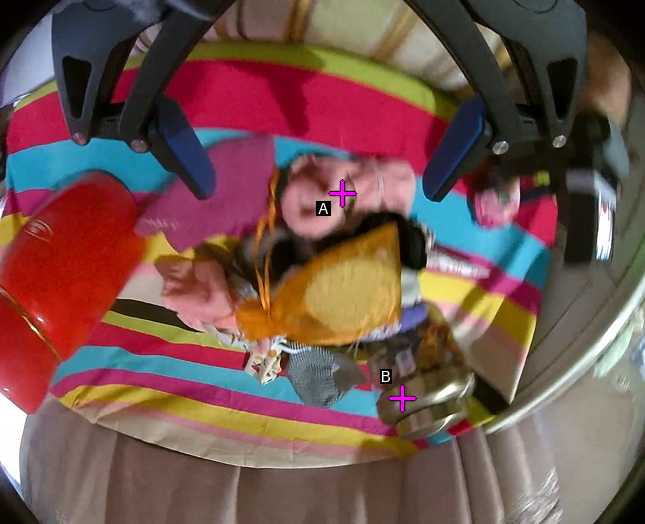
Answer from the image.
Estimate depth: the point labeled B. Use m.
Around 0.245 m.
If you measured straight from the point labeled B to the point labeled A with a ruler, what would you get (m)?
Around 0.226 m.
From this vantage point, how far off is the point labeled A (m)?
Around 0.180 m.
